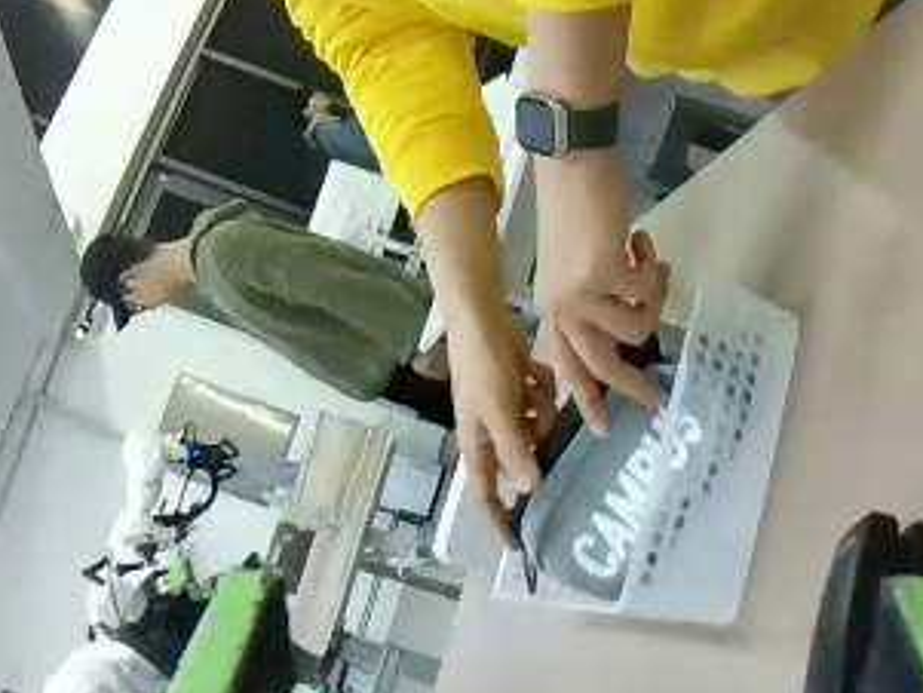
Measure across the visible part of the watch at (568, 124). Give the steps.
True size ≈ 6.2 cm
Edge pixels: (516, 124), (617, 124)
Size in pixels = 617 - 516 = 101 px
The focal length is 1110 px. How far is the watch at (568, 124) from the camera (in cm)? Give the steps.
Depth = focal length * true size / size in pixels = 1110 * 6.2 / 101 = 68.1 cm
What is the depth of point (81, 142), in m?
5.741
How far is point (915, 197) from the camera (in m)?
0.576
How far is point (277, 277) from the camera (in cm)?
248.0
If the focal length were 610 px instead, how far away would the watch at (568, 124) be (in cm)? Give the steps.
Depth = focal length * true size / size in pixels = 610 * 6.2 / 101 = 37.4 cm
